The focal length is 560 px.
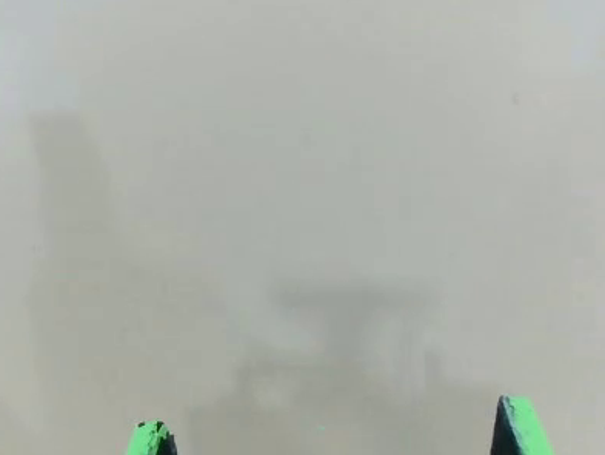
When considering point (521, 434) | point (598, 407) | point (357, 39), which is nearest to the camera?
point (521, 434)

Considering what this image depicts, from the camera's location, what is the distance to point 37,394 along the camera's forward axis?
0.281m

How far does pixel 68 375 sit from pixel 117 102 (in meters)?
0.160

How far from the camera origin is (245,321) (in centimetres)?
28.2

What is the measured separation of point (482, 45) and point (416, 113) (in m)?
0.062

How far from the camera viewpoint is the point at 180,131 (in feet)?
0.995

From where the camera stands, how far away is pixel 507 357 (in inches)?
10.67

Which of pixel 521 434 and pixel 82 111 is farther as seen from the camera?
pixel 82 111

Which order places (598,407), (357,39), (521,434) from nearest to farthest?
(521,434)
(598,407)
(357,39)

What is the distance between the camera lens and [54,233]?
0.297 m

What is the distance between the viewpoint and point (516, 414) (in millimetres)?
118

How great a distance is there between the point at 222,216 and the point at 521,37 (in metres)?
0.205

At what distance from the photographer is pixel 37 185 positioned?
30.3 cm

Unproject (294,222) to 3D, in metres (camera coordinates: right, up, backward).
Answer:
(-0.004, 0.003, -0.290)

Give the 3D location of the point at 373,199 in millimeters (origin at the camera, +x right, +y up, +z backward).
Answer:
(37, 15, -290)

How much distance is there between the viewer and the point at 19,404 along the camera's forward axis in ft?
0.922

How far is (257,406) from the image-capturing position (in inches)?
10.78

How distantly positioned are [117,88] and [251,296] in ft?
0.484

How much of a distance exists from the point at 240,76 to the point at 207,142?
43mm

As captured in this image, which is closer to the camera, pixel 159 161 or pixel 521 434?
pixel 521 434

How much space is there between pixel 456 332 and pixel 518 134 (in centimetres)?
11.5

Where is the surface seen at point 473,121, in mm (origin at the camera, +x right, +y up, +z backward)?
(94, 60, -295)
